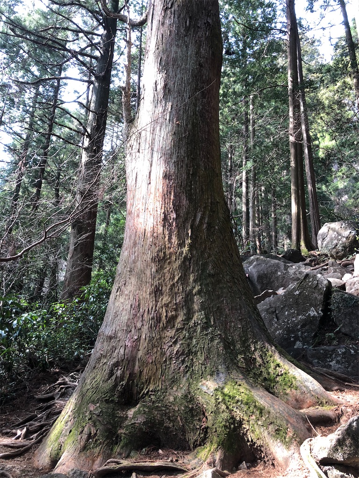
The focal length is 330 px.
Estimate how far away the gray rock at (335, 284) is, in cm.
594.1
